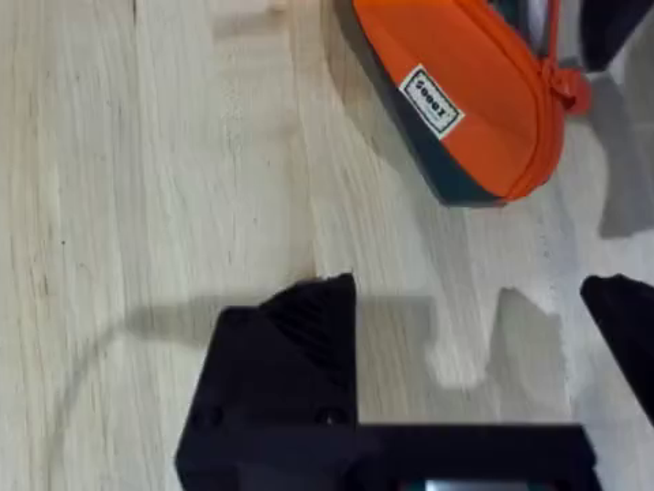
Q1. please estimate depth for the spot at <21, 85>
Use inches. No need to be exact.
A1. The depth is 12 in.

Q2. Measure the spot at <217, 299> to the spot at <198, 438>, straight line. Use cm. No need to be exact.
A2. 18 cm

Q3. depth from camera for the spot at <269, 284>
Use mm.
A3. It's 284 mm away.

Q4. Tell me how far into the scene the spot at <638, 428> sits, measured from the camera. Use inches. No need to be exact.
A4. The depth is 11 in.

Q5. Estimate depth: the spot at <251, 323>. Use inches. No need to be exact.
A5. Close to 5 in.

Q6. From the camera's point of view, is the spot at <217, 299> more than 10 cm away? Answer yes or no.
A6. yes

